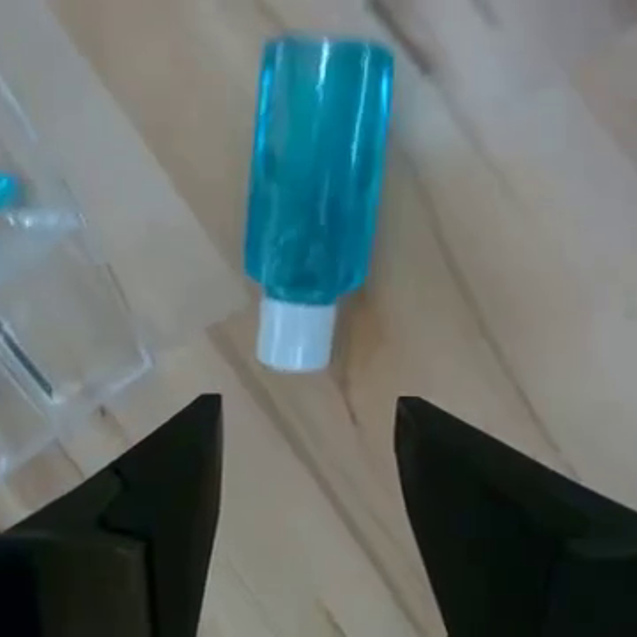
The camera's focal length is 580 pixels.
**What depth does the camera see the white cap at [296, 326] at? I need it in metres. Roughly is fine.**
0.16

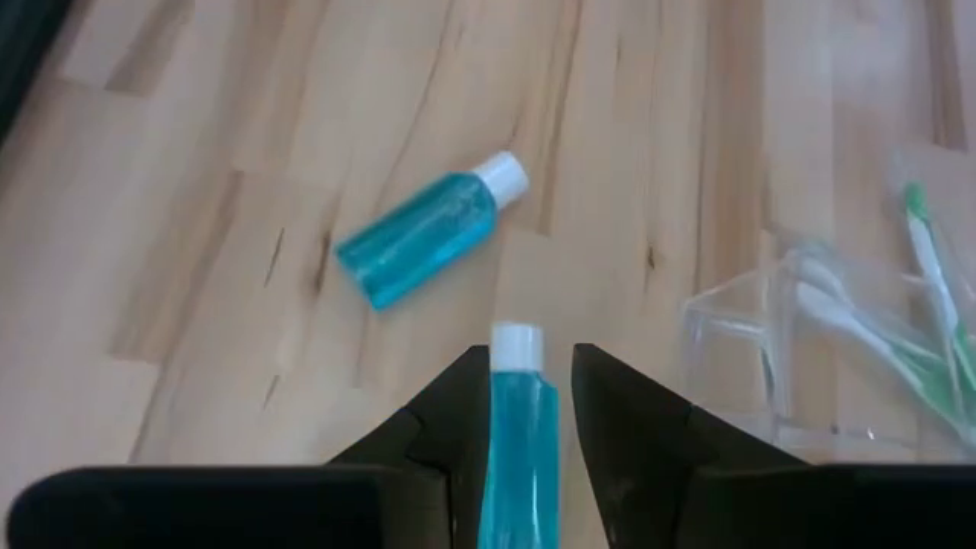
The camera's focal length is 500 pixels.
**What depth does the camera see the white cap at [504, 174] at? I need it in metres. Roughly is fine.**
0.22

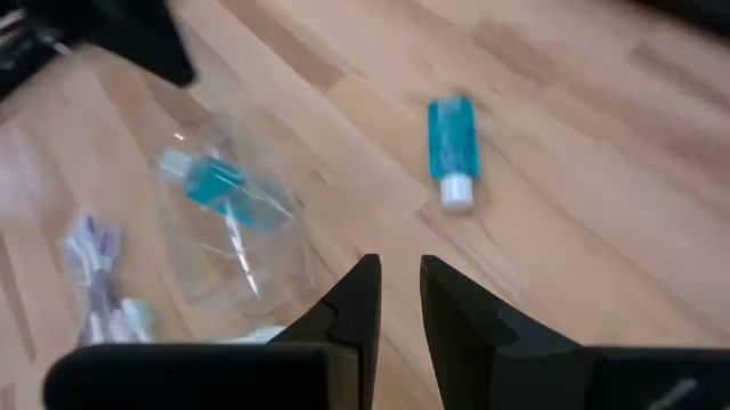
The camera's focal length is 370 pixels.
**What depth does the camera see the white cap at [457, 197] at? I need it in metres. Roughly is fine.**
0.26

